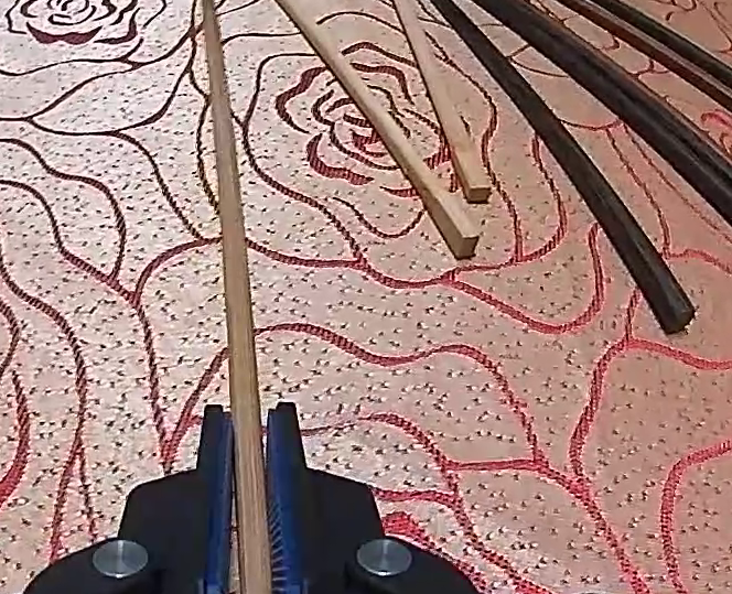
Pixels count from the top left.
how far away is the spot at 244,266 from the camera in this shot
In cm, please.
approximately 16.0 cm
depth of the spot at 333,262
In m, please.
approximately 0.163 m
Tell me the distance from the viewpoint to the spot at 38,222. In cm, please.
approximately 16.3 cm
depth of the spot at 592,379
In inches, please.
approximately 5.8 in
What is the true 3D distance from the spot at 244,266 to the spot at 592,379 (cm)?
approximately 8.6 cm
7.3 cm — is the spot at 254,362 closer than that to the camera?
no
